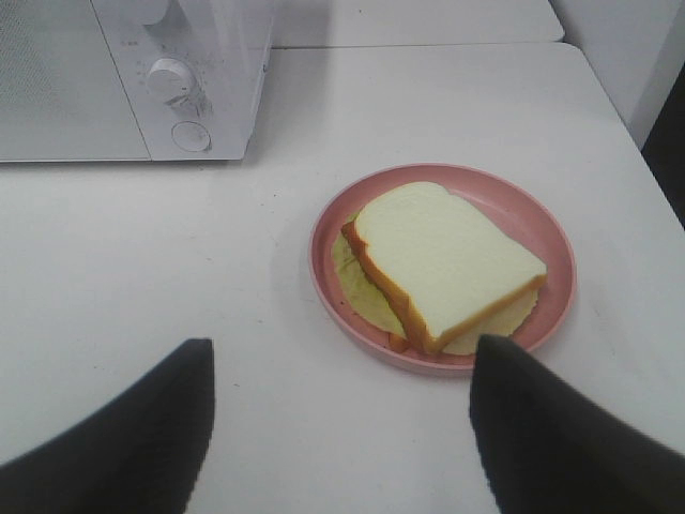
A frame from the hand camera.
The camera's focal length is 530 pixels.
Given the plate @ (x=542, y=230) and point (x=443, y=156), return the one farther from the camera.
point (x=443, y=156)
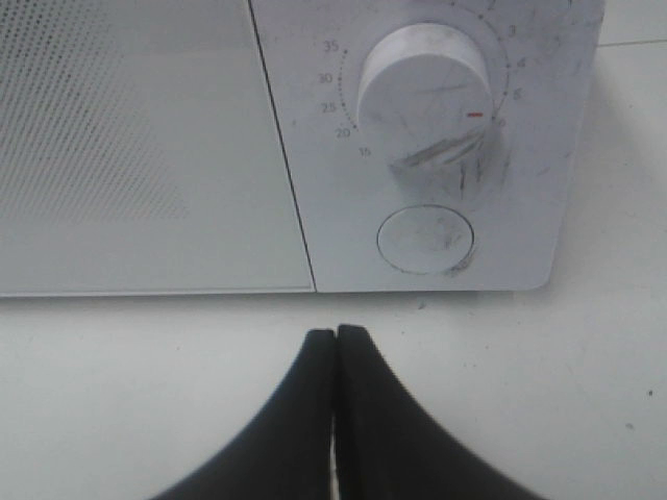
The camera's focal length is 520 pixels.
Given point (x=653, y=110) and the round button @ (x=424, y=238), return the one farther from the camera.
point (x=653, y=110)
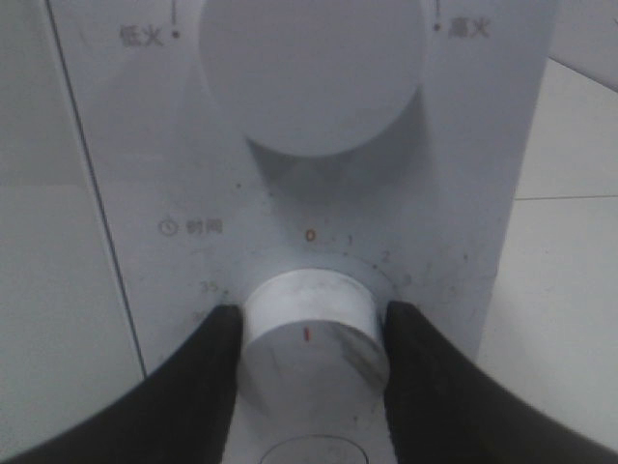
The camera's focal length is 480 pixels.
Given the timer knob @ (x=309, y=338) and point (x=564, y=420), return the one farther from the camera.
point (x=564, y=420)
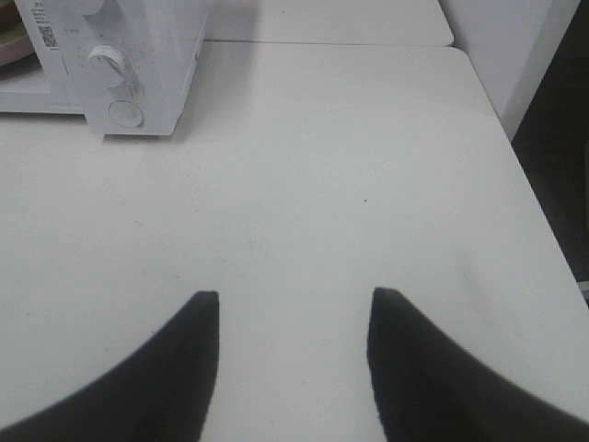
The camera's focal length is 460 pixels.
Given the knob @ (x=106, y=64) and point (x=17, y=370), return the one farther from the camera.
knob @ (x=106, y=64)
